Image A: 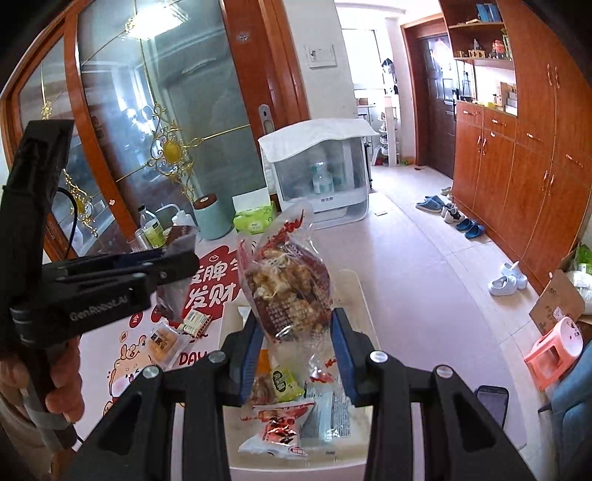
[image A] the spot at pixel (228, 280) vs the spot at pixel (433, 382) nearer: the spot at pixel (433, 382)
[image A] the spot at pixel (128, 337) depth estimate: 46.6cm
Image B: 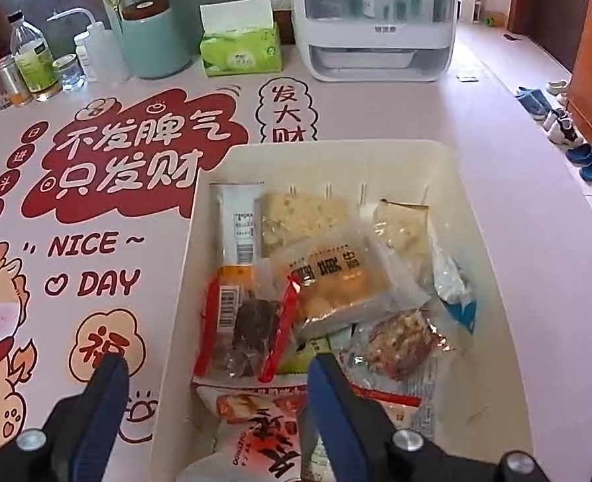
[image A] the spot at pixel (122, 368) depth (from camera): 38.7cm
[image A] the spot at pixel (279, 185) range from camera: 56.6cm
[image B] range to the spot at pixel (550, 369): 31.9cm
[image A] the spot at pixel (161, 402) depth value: 5.5cm
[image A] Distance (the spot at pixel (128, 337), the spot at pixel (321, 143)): 73.5cm
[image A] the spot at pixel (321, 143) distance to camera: 52.3cm
